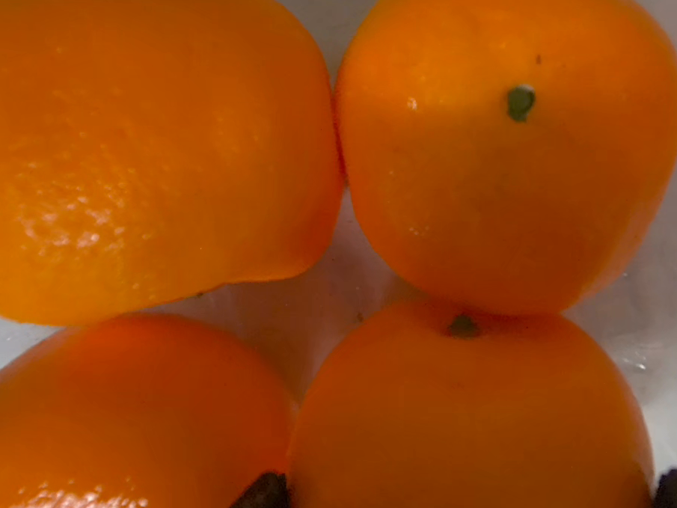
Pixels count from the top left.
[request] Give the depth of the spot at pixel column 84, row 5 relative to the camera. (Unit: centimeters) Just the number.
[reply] 8.6
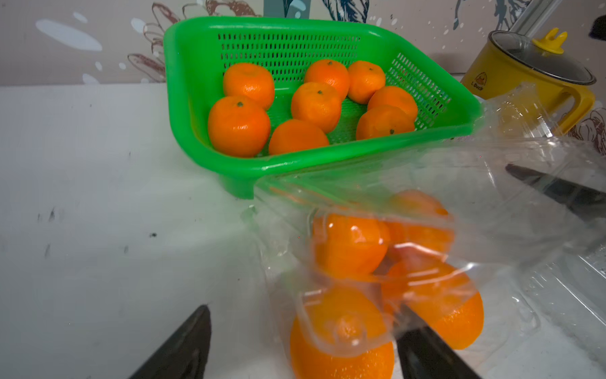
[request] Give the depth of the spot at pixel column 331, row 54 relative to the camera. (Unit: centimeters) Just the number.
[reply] 39.7
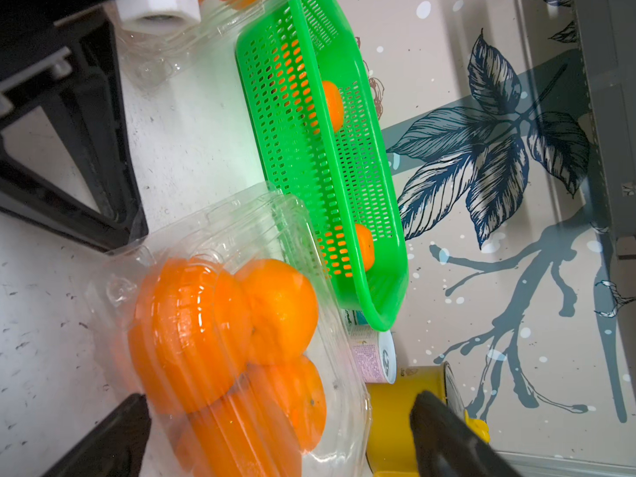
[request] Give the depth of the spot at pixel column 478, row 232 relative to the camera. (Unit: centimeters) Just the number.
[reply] 58.0
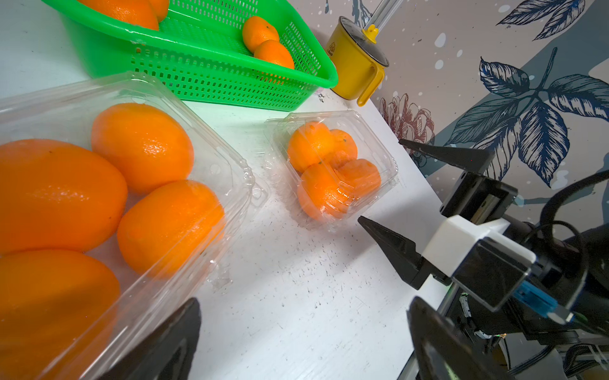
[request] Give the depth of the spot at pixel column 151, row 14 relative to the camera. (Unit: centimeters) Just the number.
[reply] 27.1
